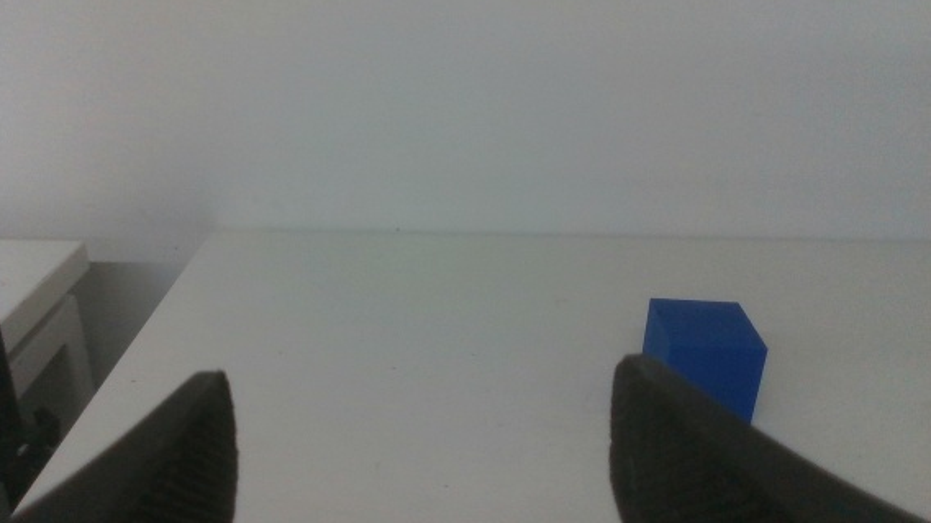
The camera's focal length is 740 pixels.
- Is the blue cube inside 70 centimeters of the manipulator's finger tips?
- Yes.
